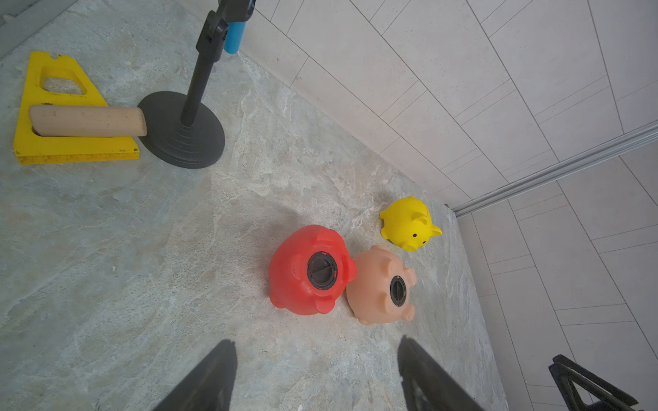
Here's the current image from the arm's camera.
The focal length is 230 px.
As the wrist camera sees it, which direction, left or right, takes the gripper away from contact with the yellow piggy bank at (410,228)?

left

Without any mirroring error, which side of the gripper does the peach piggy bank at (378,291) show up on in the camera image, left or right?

right

